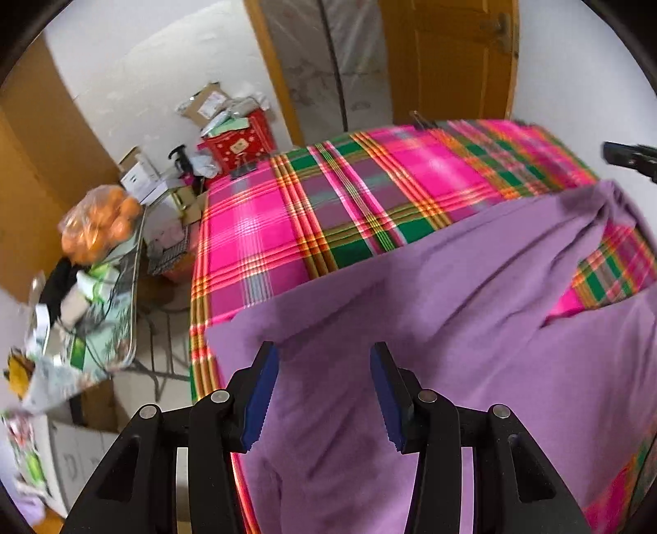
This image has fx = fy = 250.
Operator: Let me know whether point 296,144 is farther from the camera than 60 centimeters. Write 1 for yes and 0 for no.
Robot: 1
Operator: Let me know whether the pink-and-green plaid bed cover @ 328,205 is farther from the camera than 10 centimeters. Write 1 for yes and 0 for no.
Robot: 1
Operator: Let me know whether point 427,78 is farther from the camera than 200 centimeters. Write 1 for yes and 0 for no.
Robot: 0
Operator: Let me know whether point 264,386 is farther from the camera than 20 centimeters. Write 1 for yes and 0 for no.
Robot: 0
